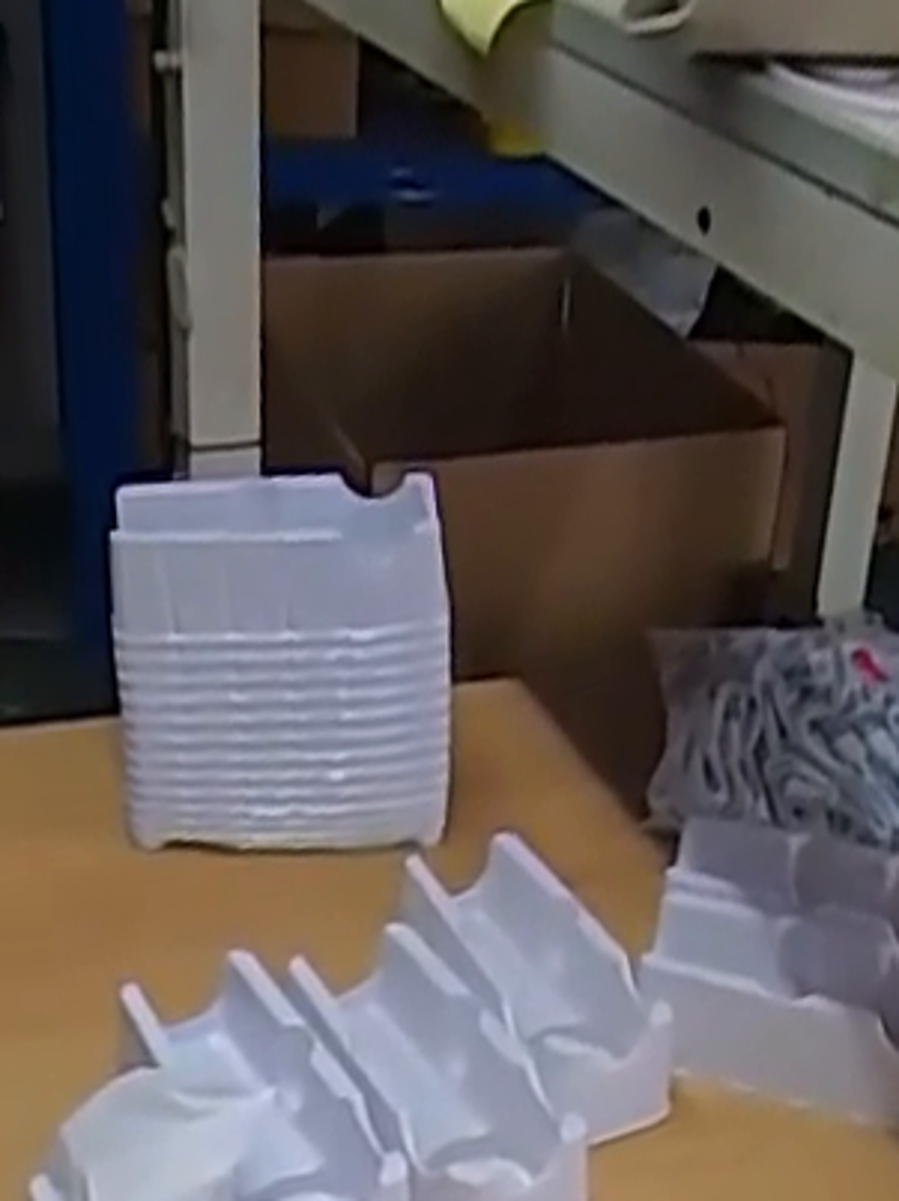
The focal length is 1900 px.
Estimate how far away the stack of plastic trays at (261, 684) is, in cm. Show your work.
Opposite edges: (280, 475), (280, 848)
Physical span ~ 19.6 cm
Apparent span = 848 - 475 = 373 px
Distance from the camera = focal length * physical span / apparent span = 1900 * 19.6 / 373 = 99.8 cm
